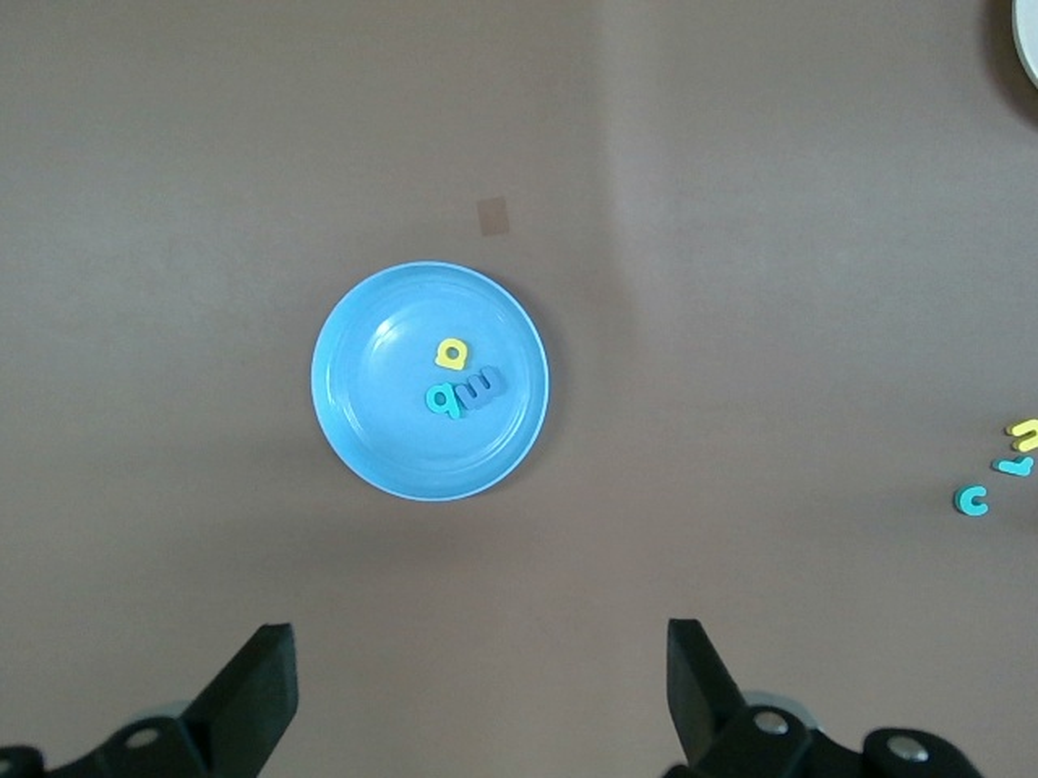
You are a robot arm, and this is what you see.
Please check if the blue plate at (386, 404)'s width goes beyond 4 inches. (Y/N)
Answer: Y
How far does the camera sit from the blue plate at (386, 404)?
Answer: Depth: 541 millimeters.
